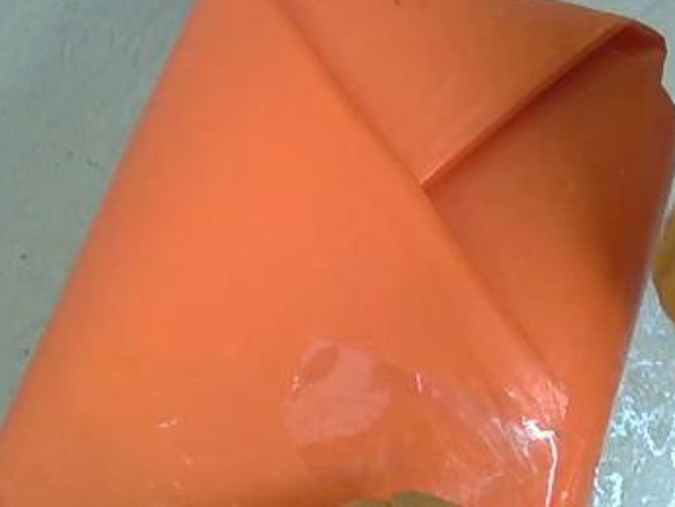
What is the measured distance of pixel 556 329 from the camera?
10.6cm

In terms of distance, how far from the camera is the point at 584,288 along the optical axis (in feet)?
0.358

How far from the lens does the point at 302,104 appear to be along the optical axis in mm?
108

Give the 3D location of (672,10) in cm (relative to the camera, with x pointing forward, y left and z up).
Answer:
(30.5, -13.8, 10.0)

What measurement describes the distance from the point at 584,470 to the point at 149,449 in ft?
0.187

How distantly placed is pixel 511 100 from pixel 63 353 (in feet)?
0.233

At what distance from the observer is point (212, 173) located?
105 millimetres

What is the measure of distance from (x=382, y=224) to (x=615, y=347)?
4.0 centimetres

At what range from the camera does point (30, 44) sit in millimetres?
286

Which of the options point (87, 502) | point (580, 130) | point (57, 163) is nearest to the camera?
point (87, 502)

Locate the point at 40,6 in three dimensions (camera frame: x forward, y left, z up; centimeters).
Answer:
(29.1, 11.1, 9.2)

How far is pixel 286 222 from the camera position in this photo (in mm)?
104

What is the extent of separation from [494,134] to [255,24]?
38mm

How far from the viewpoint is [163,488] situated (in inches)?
3.69

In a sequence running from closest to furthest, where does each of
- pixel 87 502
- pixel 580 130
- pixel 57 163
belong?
pixel 87 502, pixel 580 130, pixel 57 163

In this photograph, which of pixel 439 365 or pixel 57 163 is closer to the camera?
pixel 439 365

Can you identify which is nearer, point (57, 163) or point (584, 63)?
point (584, 63)

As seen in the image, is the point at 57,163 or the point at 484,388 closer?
the point at 484,388

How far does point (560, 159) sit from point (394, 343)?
0.039m

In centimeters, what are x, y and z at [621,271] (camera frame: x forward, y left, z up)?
(11.3, -4.3, -0.3)

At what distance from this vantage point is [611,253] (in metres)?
0.113

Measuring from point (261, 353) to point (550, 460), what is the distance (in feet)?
0.132

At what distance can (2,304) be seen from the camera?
0.838 feet
